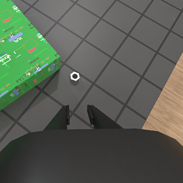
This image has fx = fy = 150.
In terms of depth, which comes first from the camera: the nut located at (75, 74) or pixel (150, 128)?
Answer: nut located at (75, 74)
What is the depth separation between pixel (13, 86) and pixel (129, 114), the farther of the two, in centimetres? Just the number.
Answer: 6.5
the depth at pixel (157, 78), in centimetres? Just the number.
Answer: 25.6
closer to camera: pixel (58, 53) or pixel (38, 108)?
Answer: pixel (38, 108)
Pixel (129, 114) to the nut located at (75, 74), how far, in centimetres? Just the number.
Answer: 9.9
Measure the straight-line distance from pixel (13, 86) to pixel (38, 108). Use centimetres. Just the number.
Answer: 5.0
